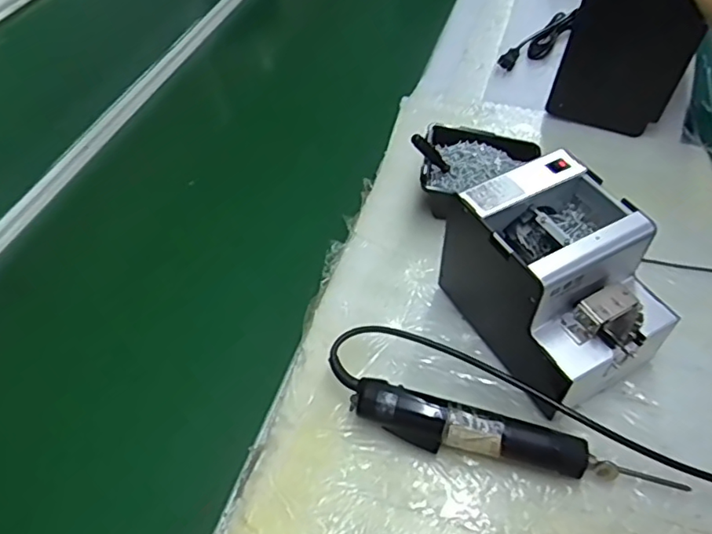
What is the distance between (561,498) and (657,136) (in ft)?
1.730

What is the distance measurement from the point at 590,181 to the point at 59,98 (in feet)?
3.003

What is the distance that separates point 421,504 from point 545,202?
307 mm

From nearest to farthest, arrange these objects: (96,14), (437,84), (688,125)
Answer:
(688,125) < (437,84) < (96,14)

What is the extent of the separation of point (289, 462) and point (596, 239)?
325 millimetres

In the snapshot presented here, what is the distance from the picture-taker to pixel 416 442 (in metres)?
0.504

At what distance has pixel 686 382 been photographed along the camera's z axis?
21.39 inches

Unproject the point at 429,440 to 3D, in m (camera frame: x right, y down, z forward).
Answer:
(0.064, 0.151, 0.498)

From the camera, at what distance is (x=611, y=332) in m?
0.473

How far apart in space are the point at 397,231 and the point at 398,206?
0.039 metres

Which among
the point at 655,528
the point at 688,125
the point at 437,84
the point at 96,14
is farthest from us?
the point at 96,14

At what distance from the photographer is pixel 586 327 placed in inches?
19.12

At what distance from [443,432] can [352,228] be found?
285 millimetres

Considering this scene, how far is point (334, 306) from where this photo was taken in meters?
0.610

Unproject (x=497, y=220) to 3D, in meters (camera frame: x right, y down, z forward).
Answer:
(0.137, -0.045, 0.551)

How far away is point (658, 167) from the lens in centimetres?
74.9

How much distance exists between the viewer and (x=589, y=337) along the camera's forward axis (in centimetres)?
48.5

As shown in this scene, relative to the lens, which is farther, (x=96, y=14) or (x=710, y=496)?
(x=96, y=14)

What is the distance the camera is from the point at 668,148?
0.768 metres

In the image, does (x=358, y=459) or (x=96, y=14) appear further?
(x=96, y=14)

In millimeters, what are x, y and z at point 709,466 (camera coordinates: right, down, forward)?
(303, 171, 488)

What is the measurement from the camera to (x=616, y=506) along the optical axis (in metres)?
0.470

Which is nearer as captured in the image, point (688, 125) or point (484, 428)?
point (484, 428)
